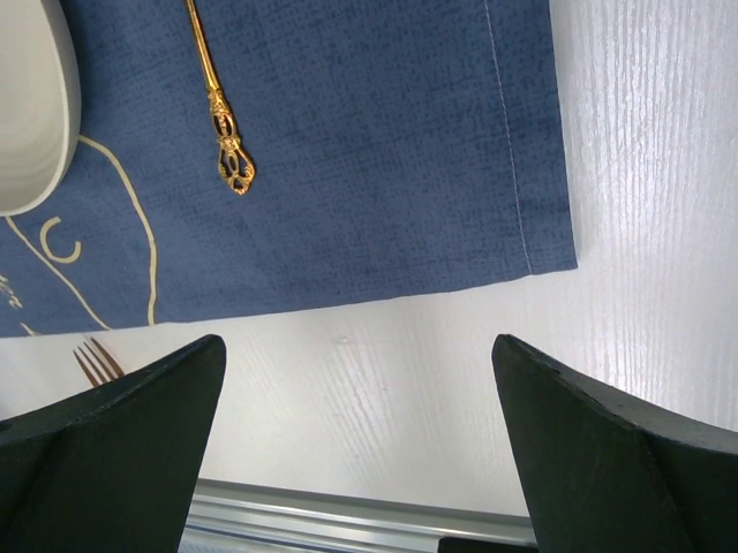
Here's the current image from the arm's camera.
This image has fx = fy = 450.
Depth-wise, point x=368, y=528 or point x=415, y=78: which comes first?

point x=415, y=78

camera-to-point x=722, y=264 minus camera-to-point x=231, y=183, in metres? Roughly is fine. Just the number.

-0.05

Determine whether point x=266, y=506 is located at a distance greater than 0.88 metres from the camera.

No

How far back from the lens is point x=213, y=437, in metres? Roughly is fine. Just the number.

0.38

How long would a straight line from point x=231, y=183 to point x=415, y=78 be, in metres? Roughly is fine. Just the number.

0.11

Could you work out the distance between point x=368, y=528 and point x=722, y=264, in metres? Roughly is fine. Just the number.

0.34

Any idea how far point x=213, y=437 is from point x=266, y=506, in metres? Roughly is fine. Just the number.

0.09

